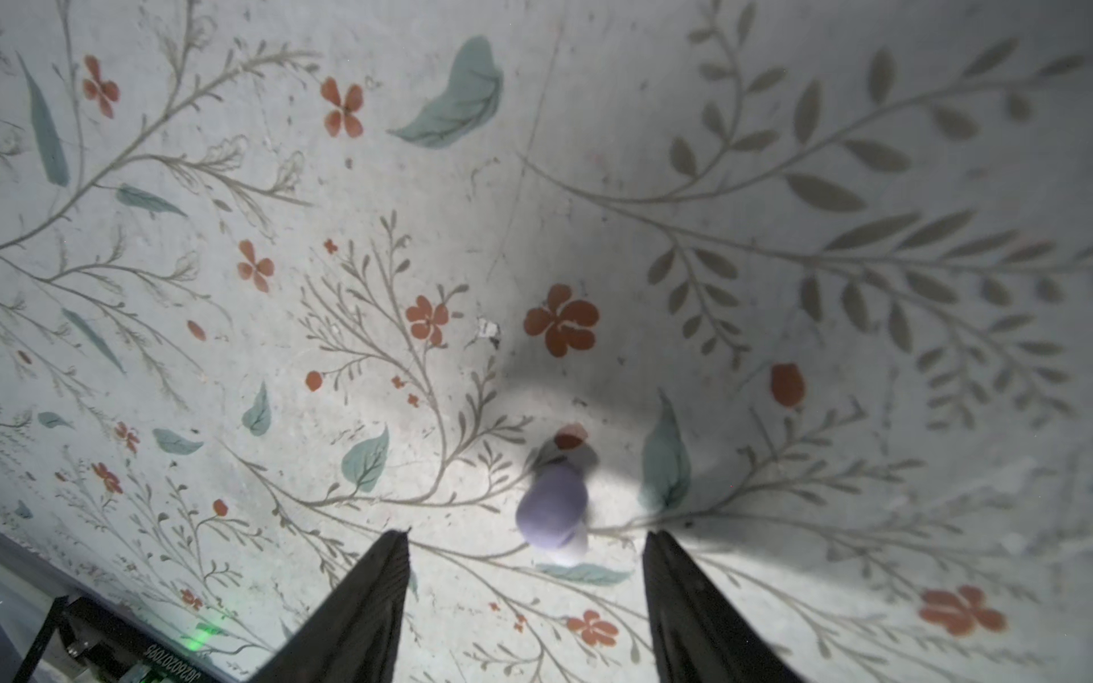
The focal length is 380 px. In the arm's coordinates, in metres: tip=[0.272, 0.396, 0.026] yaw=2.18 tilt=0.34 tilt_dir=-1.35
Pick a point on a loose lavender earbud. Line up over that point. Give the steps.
Loose lavender earbud: pixel (551, 511)
Going straight down, the gripper lands at: (539, 533)
Offset right in the picture ≈ 0.003 m
Offset up in the picture ≈ 0.005 m
Picture right, in the arm's axes = (cos(yaw), sin(yaw)) = (cos(2.18), sin(2.18)) = (-0.572, 0.820)
Picture up, in the arm's axes = (-sin(yaw), cos(yaw)) = (-0.820, -0.572)
Move = offset right · picture right + offset up · picture up = 0.003 · (-0.572, 0.820) + 0.005 · (-0.820, -0.572) = (-0.006, 0.000) m
Goal = tip + move = (0.272, 0.396) + (-0.006, 0.000) = (0.266, 0.396) m
Distance to move = √((-0.006)² + 0.000²) = 0.006 m
Lined up before moving (within 0.02 m)? 0.006 < 0.02, so yes
